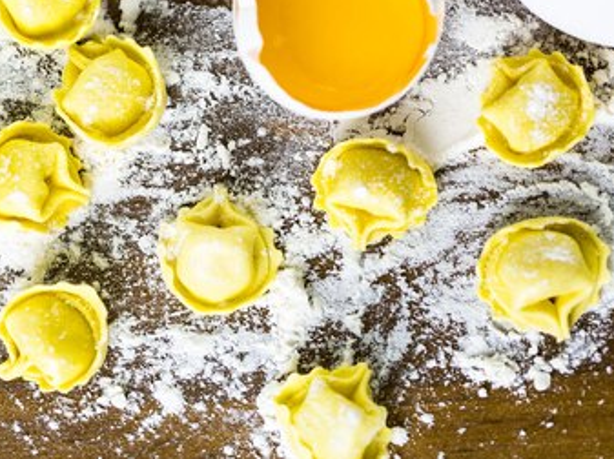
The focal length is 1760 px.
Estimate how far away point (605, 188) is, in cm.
37.4
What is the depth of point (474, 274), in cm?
37.5
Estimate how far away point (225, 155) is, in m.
0.379
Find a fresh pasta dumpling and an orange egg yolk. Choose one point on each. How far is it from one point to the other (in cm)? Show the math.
Fresh pasta dumpling: pixel (543, 274), depth ≈ 36.2 cm
Orange egg yolk: pixel (341, 17), depth ≈ 36.4 cm
Offset in the image plane ≈ 6.7 cm
Depth offset = 36.4 − 36.2 = 0.2 cm
Total distance = √(offset in the image plane² + depth offset²) = √(6.7² + 0.2²) = 6.7 cm
